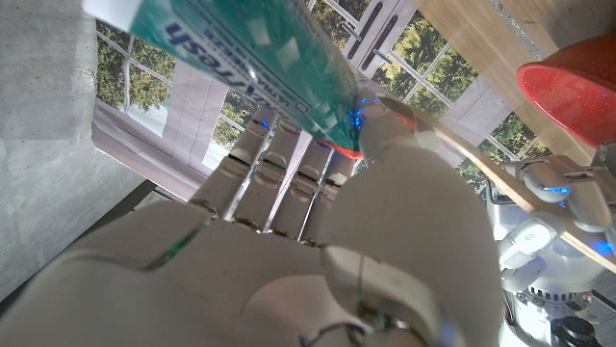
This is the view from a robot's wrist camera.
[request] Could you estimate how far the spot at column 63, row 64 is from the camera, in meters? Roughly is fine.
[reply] 0.59 meters
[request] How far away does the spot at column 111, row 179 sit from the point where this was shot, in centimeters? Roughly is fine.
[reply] 110 centimeters
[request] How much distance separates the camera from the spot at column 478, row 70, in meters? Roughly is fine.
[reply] 0.53 meters
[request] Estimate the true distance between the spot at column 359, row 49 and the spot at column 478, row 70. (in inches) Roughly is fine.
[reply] 12 inches
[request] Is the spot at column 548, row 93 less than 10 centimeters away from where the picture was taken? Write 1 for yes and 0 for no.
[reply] 0
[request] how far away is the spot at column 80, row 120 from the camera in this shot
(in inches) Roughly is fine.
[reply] 29 inches
